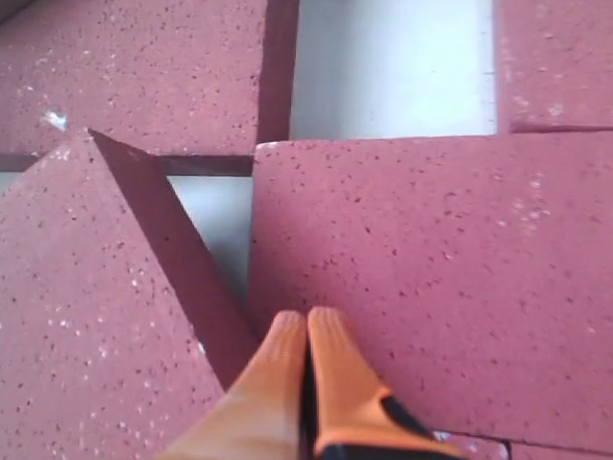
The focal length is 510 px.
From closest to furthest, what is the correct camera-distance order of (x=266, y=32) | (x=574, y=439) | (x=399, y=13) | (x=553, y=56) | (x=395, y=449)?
1. (x=395, y=449)
2. (x=574, y=439)
3. (x=553, y=56)
4. (x=266, y=32)
5. (x=399, y=13)

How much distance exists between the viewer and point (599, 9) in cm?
21.0

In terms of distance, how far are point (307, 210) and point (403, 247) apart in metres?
0.05

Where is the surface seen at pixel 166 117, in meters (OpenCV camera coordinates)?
(-0.071, -0.057, 0.261)

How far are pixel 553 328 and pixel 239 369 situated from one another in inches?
4.73

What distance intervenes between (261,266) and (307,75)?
0.12m

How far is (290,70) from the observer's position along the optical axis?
0.920 feet

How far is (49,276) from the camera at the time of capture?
0.21 meters

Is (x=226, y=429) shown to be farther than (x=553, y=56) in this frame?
No

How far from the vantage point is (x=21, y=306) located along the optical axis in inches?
8.18

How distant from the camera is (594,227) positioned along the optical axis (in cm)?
19.9

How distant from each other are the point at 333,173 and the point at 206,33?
4.03 inches

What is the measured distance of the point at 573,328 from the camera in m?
0.20

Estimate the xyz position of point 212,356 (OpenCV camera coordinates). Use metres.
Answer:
(-0.034, 0.045, 0.185)

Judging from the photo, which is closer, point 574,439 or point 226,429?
point 226,429

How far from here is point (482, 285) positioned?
0.680ft

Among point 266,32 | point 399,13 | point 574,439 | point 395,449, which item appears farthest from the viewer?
point 399,13

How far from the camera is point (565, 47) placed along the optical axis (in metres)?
0.21

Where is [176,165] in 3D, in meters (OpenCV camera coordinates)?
(-0.069, -0.034, 0.271)

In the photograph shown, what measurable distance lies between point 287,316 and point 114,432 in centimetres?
11.3

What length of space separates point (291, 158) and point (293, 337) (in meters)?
0.15

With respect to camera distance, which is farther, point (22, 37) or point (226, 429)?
point (22, 37)

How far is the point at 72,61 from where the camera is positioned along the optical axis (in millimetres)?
282
